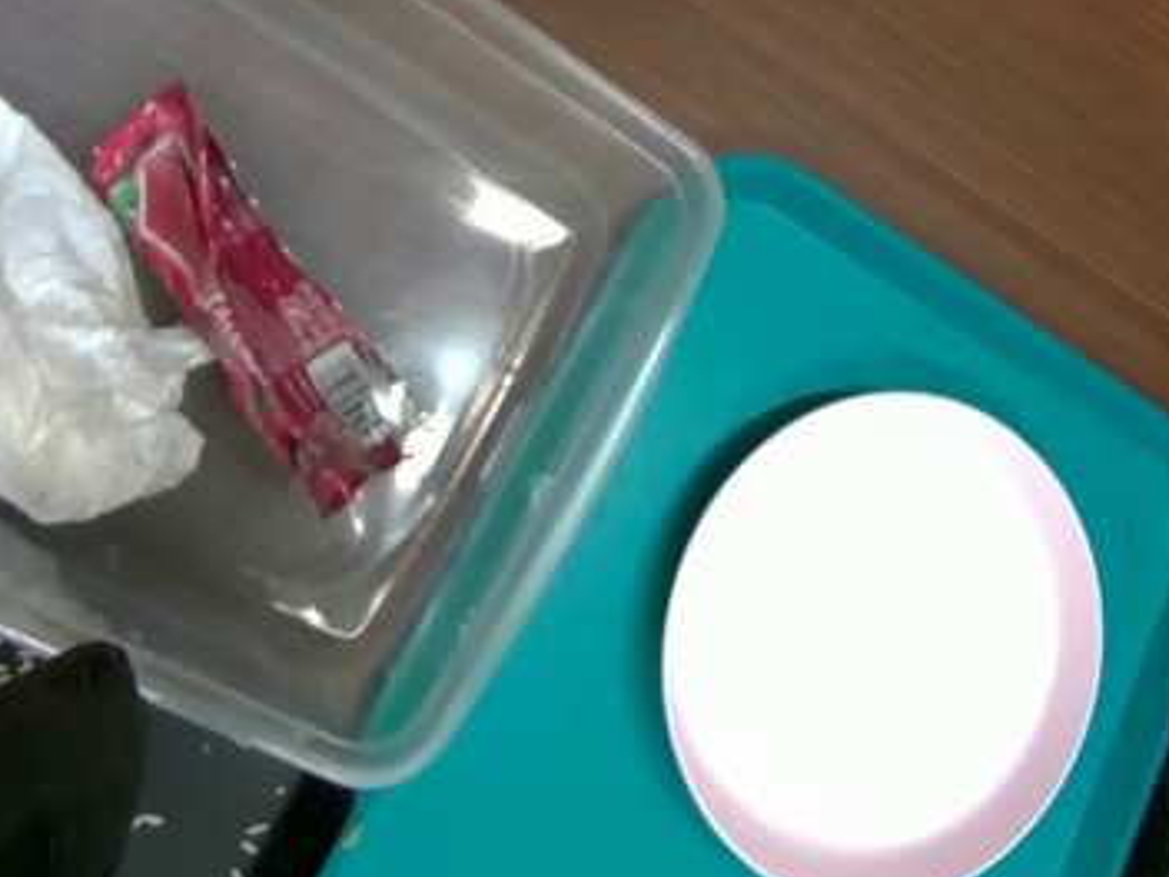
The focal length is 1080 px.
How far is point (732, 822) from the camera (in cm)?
37.8
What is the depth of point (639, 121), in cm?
28.7
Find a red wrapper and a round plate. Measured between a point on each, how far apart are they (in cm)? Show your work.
Red wrapper: pixel (317, 390), depth ≈ 32.1 cm
Round plate: pixel (885, 606), depth ≈ 41.6 cm
Difference in the image plane ≈ 20.8 cm
Depth difference = 41.6 - 32.1 = 9.5 cm
Straight-line distance = √(difference in the image plane² + depth difference²) = √(20.8² + 9.5²) = 22.9 cm
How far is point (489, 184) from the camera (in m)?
0.376
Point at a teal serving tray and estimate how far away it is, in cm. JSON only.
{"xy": [546, 828], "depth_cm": 36.9}
